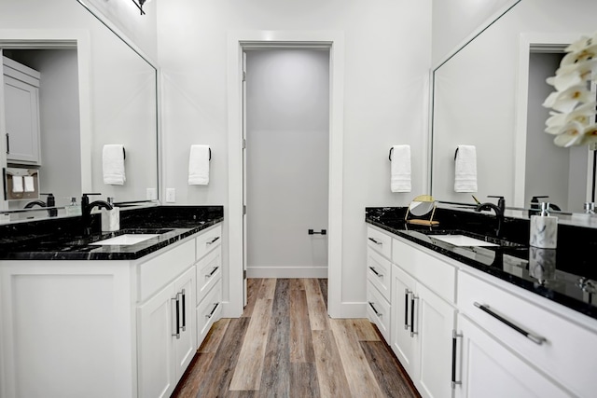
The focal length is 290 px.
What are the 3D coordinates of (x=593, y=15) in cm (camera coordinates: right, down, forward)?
(113, -71, 112)

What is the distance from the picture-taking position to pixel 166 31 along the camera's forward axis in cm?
238

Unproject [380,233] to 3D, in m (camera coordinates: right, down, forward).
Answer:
(0.60, 0.25, 2.14)

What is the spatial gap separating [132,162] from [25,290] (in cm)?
114

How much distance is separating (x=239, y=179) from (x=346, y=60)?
1.32 m

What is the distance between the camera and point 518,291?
2.84ft

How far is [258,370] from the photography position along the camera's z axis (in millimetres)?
1743

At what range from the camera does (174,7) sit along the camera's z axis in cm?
236

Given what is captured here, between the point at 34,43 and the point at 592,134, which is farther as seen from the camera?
the point at 34,43

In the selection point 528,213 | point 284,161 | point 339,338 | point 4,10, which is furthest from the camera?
point 284,161

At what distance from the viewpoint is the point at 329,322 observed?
7.80 ft

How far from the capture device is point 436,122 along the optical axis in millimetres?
2371

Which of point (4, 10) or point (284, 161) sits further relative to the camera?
point (284, 161)

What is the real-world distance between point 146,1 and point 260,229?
2338 mm

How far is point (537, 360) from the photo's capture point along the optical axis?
78 centimetres

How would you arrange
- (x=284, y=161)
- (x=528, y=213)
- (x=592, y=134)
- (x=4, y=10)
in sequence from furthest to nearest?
(x=284, y=161)
(x=528, y=213)
(x=4, y=10)
(x=592, y=134)

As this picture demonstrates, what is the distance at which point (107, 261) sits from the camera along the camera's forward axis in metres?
1.10

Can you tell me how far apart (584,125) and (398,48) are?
6.57 ft

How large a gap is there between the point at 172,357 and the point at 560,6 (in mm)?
2417

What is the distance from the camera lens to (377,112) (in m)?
2.43

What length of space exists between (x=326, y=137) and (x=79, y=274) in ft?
9.11

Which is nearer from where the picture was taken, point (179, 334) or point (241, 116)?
point (179, 334)

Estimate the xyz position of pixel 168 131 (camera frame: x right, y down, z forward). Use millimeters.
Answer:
(-1080, -557, 2424)
